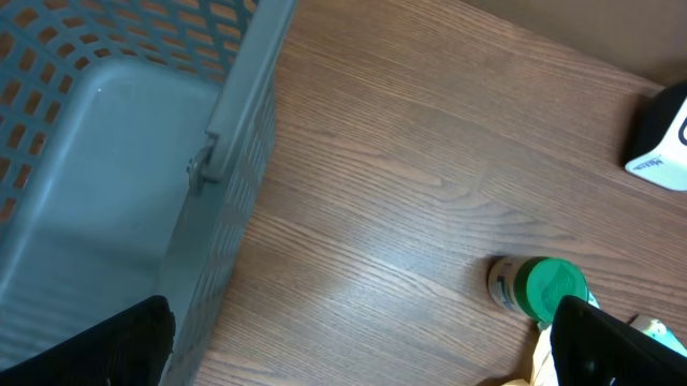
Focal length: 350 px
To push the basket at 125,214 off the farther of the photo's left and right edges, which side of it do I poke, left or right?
left
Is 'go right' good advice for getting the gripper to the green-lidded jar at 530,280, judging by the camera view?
yes
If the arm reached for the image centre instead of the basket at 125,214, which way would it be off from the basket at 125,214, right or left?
right
